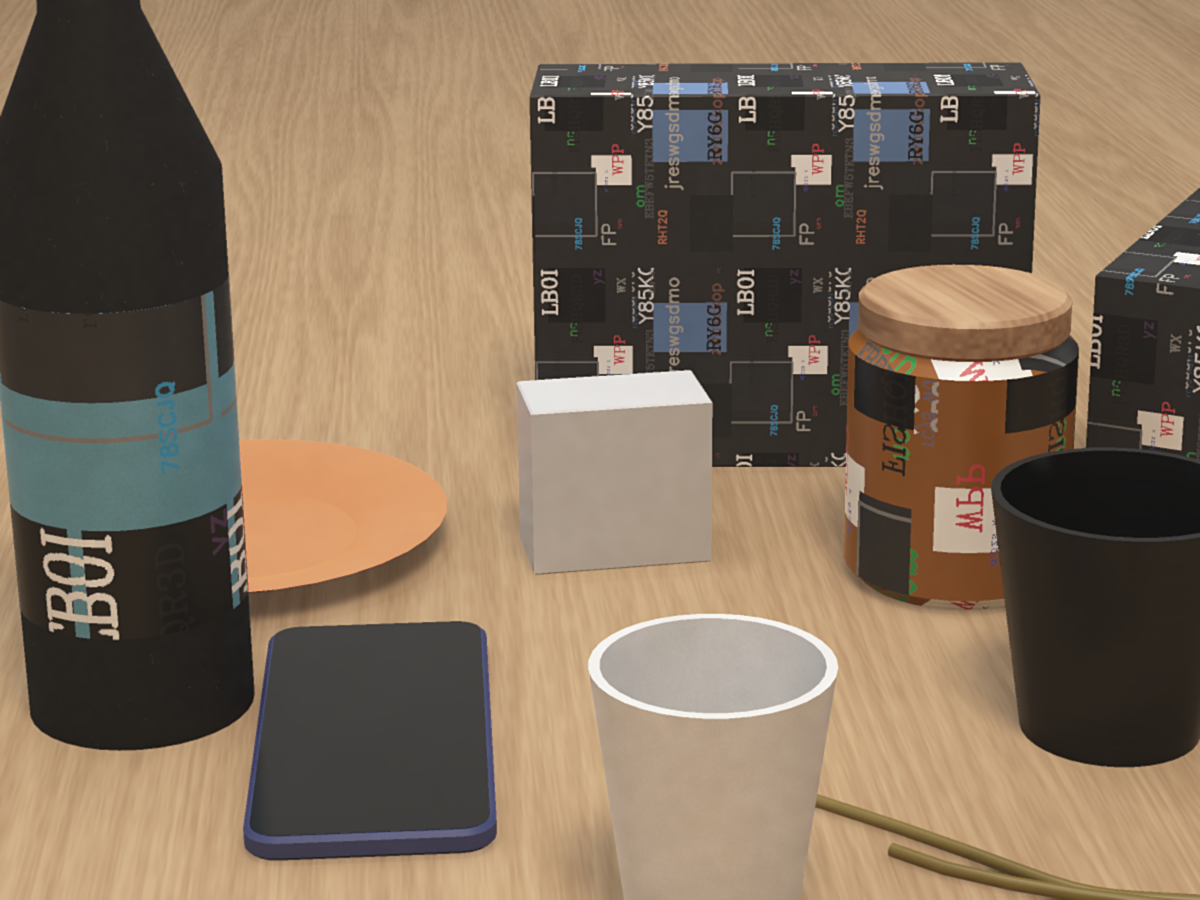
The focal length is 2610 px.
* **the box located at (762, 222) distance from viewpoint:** 106.4 cm.
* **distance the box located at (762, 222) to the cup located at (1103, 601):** 30.4 cm.
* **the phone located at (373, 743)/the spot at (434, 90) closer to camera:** The phone located at (373, 743).
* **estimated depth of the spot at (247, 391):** 120.3 cm.
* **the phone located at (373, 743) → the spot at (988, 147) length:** 37.9 cm.
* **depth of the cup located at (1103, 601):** 81.0 cm.
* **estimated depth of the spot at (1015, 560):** 82.8 cm.
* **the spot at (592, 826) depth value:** 80.4 cm.
